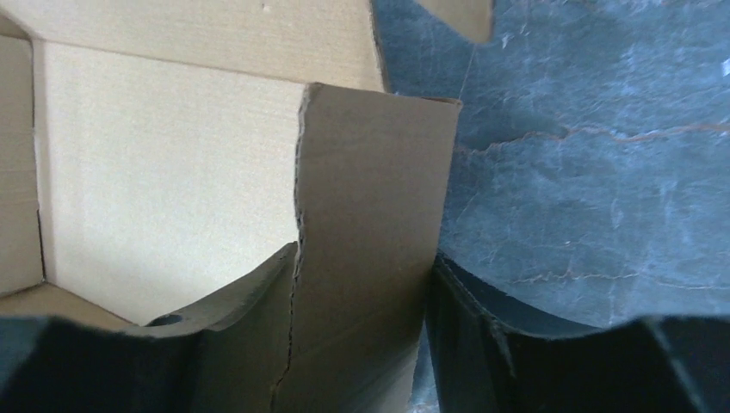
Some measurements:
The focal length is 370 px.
Which object lies further away from the lens, the point at (x=438, y=40) or the point at (x=49, y=140)?
the point at (x=49, y=140)
distance from the point at (x=672, y=173) to the point at (x=528, y=32)? (Unit: cm)
~7.4cm
Depth-wise, how much farther is the point at (x=672, y=173) than the point at (x=315, y=284)? (Unit: cm)
~3.5cm
How far off is the point at (x=193, y=264) from whoever took this picture? (Unit: cm)
~22.7cm
The point at (x=284, y=379) vs the point at (x=528, y=32), which is nearer the lens?
the point at (x=284, y=379)
How far from the point at (x=193, y=264) is the point at (x=284, y=379)? (Unit: cm)
~15.4cm
